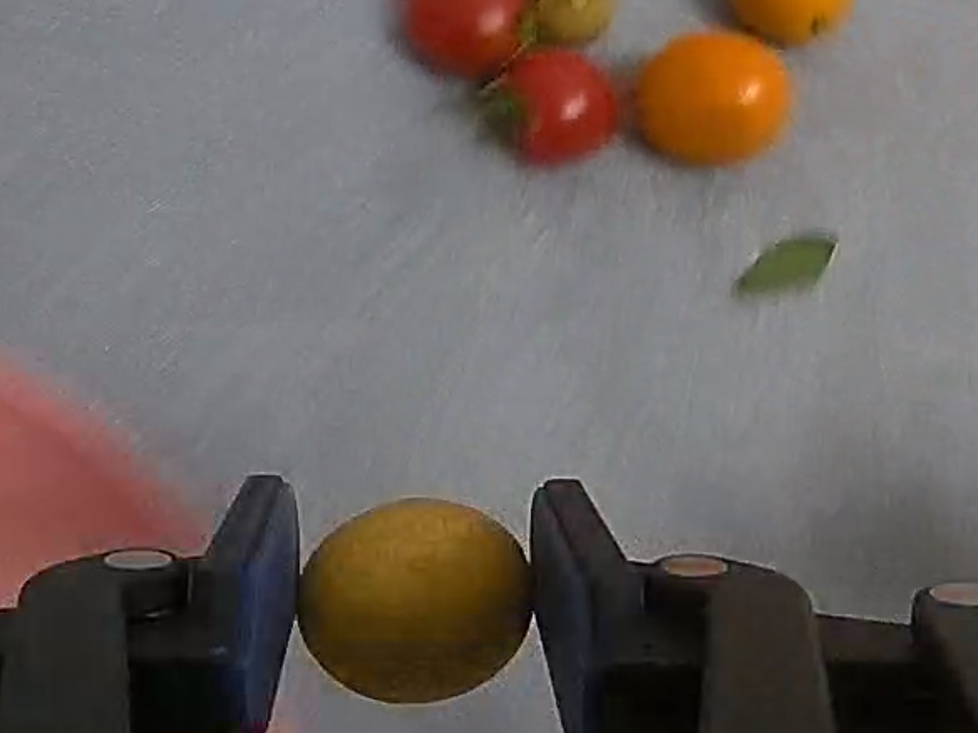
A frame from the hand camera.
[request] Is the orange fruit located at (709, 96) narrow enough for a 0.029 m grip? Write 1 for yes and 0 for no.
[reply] 0
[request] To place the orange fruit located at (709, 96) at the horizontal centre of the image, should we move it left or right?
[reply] left
